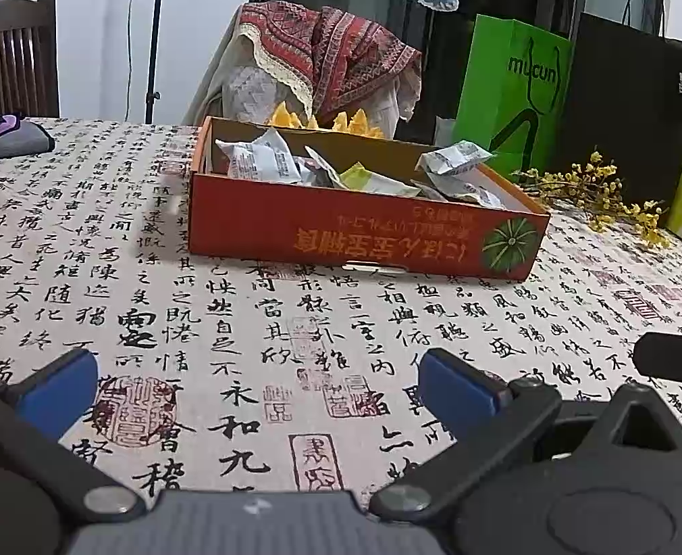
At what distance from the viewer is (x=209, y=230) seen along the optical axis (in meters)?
0.394

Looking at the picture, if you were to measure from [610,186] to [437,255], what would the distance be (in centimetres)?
50.6

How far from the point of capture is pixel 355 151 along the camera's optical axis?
24.08 inches

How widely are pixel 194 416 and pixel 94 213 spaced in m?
0.278

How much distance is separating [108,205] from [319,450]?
1.126ft

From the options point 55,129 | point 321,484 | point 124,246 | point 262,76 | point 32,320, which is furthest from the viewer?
point 262,76

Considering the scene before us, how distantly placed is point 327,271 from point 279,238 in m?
0.050

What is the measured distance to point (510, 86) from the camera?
0.740m

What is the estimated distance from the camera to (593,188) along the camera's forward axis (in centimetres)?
75.6

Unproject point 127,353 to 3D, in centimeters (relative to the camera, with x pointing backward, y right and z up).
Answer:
(-27.9, -12.5, -4.7)

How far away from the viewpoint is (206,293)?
14.03 inches

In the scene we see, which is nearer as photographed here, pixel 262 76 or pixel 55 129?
pixel 55 129

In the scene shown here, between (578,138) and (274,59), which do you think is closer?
(578,138)

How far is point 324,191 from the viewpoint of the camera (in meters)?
0.392

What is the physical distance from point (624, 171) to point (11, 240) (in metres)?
0.897

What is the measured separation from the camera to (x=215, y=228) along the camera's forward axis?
1.292 feet

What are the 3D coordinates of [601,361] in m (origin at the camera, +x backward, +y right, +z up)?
(-0.368, 0.213, -0.071)

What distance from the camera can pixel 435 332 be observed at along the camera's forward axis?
37.2cm

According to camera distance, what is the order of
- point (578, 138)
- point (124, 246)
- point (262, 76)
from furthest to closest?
point (262, 76) > point (578, 138) > point (124, 246)

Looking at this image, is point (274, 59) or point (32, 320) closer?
point (32, 320)

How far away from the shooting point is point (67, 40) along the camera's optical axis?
128.8cm

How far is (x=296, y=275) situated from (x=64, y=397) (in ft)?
0.993

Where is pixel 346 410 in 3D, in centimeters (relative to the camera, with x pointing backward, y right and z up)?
(-27.9, 0.5, -7.5)
